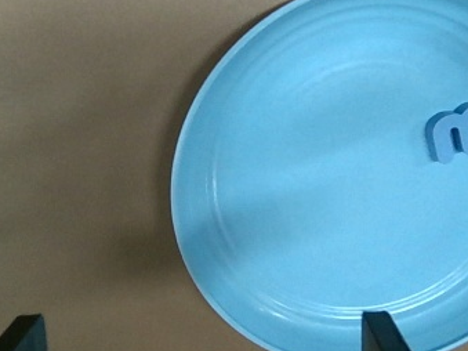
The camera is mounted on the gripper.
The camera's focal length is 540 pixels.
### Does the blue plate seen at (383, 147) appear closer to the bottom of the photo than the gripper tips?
No.

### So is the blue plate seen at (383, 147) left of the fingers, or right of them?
Hmm, right.

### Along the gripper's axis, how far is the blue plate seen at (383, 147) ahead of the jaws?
Approximately 4.1 in.

